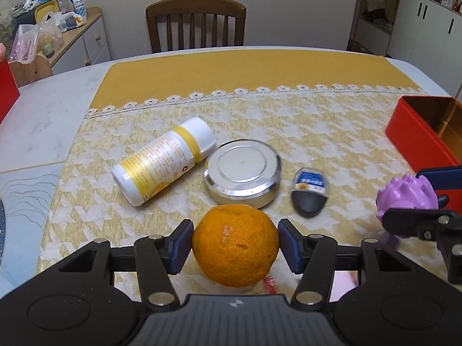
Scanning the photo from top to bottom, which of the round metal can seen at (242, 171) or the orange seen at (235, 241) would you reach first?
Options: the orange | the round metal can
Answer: the round metal can
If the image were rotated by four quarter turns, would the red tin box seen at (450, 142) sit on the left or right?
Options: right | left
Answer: right
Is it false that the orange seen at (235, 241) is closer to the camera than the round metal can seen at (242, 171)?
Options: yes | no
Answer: no
